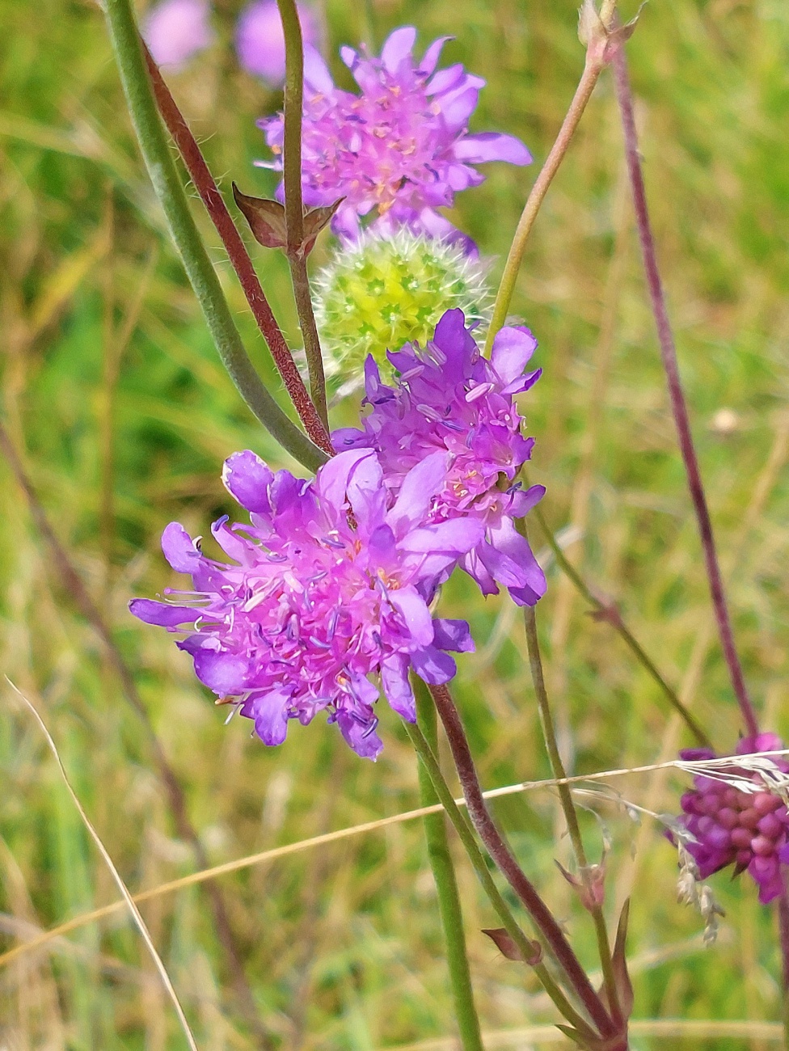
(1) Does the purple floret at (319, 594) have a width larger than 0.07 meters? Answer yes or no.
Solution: no
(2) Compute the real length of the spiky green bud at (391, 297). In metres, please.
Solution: 0.018 meters
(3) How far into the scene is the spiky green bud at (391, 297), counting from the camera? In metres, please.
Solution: 0.182 meters
